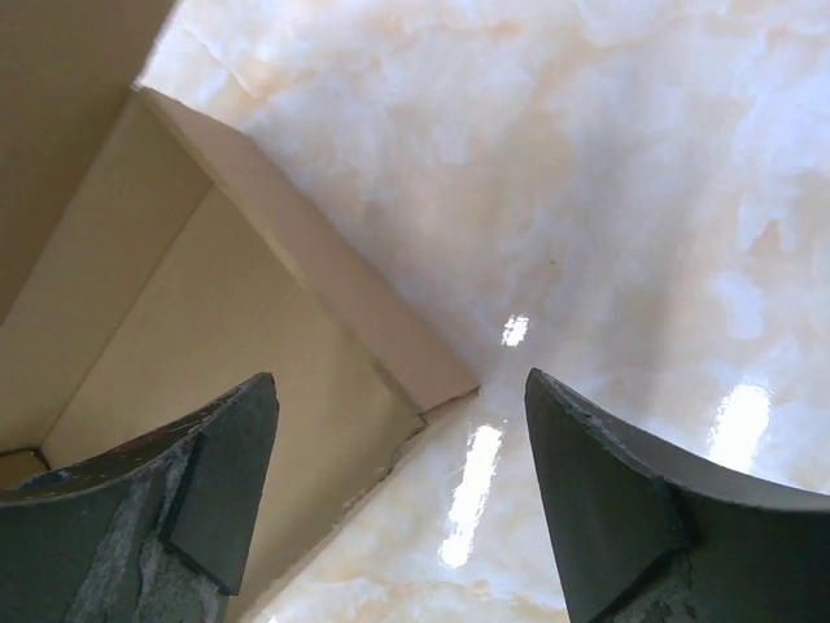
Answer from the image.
> Sideways adjustment for the box seen at (188, 275)?
Roughly 12.0cm left for the box seen at (188, 275).
> What advance is still needed to bring the fingertips level with the box seen at (188, 275)?
Something like 11.5cm.
